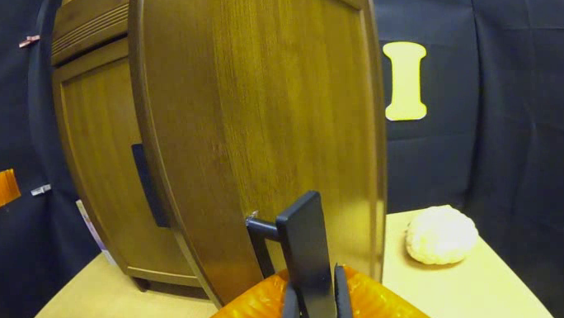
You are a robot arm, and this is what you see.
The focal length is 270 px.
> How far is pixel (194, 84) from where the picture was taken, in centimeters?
Maybe 10.7 cm.
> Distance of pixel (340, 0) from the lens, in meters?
The depth is 0.207 m.
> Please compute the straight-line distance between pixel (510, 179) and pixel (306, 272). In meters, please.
It comes to 1.034 m.
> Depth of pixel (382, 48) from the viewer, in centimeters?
The camera is 77.0 cm from pixel (382, 48).
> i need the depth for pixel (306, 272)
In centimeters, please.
Its depth is about 11.2 cm.
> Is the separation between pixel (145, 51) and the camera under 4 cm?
no
